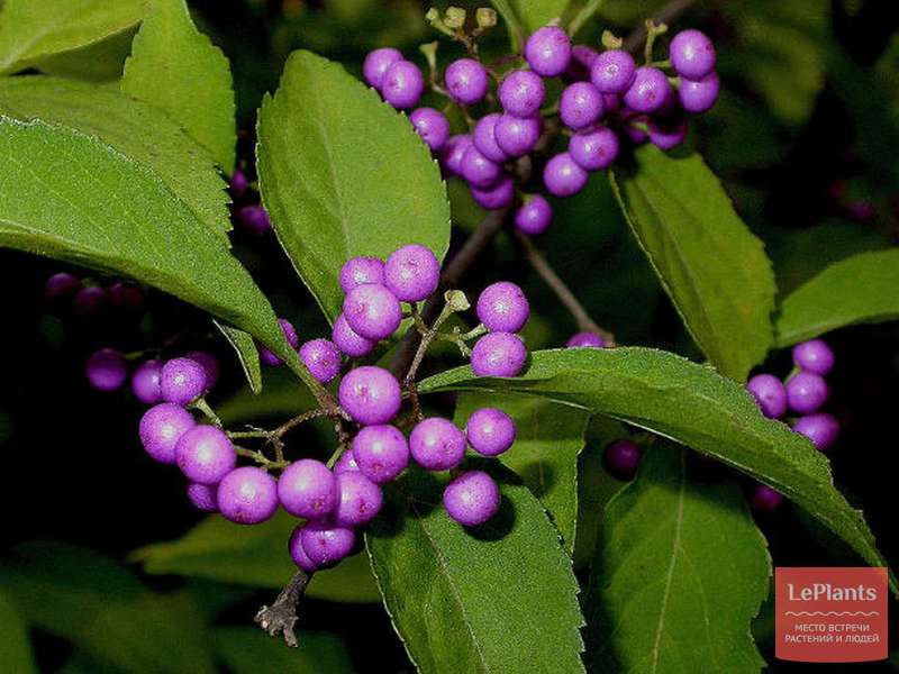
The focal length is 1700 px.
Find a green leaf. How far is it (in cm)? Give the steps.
Position in the image: (344, 175)
Opposite edges: (292, 54), (380, 256)
Size in the image = √((380 − 292)² + (256 − 54)²) = 220 px
Physical size ≈ 1.6 cm
Distance from the camera = focal length × physical size / size in the image = 1700 × 1.6 / 220 = 12.4 cm
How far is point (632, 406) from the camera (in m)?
0.102
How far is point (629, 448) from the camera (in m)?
0.151
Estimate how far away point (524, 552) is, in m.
0.113
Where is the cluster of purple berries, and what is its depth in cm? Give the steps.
Position in the image: (579, 107)
Opposite edges: (417, 127), (717, 93)
Size in the image = √((717 − 417)² + (127 − 93)²) = 302 px
Physical size ≈ 2.5 cm
Distance from the camera = focal length × physical size / size in the image = 1700 × 2.5 / 302 = 14.1 cm
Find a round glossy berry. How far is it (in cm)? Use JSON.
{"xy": [370, 395], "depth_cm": 10.7}
